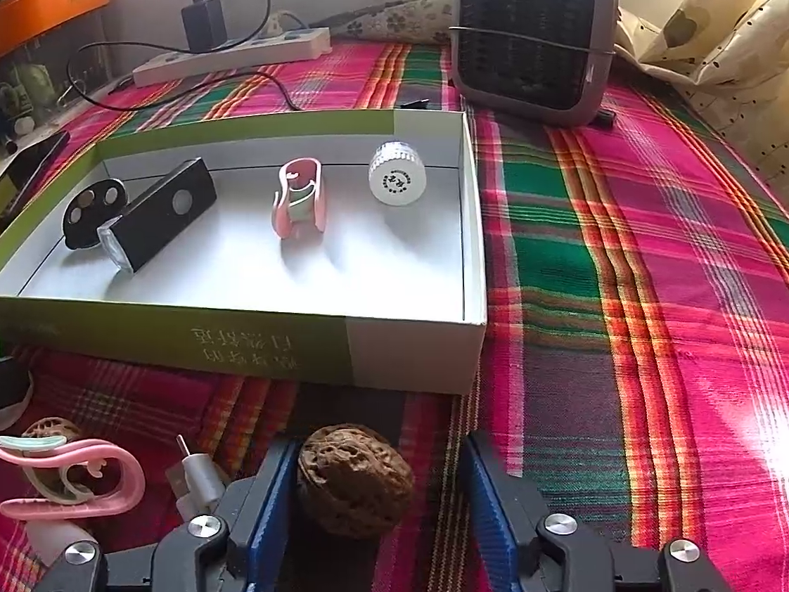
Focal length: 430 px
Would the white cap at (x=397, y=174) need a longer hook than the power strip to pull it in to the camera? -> No.
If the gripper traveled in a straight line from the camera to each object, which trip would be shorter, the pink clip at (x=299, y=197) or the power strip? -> The pink clip.
